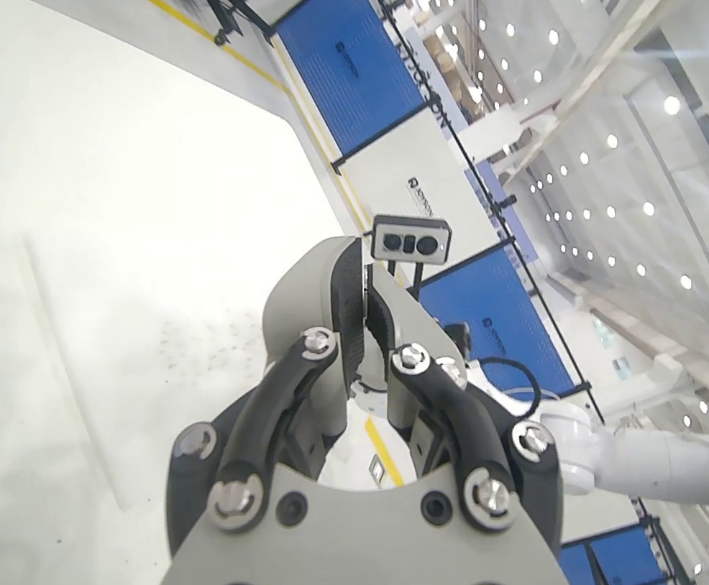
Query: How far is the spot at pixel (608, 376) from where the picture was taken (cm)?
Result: It's 602.0 cm away.
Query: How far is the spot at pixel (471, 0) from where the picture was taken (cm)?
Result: It's 580.7 cm away.
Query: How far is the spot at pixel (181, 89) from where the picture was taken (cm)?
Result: It's 46.4 cm away.
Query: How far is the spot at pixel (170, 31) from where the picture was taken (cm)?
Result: It's 188.4 cm away.
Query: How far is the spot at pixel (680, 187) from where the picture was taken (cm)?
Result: It's 463.4 cm away.
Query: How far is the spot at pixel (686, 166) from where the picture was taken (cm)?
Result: It's 442.0 cm away.
